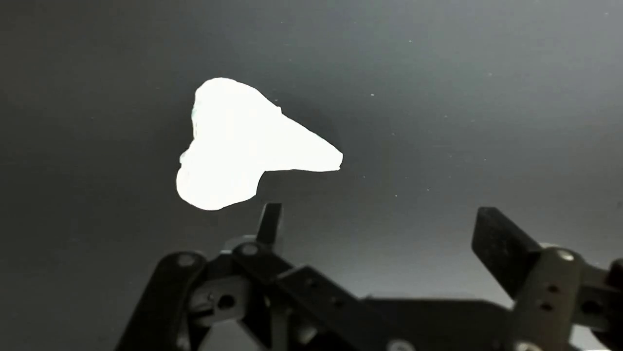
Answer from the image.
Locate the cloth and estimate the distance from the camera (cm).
(229, 146), 46.3 centimetres
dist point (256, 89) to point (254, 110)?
2.8 centimetres.
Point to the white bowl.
No white bowl in view.
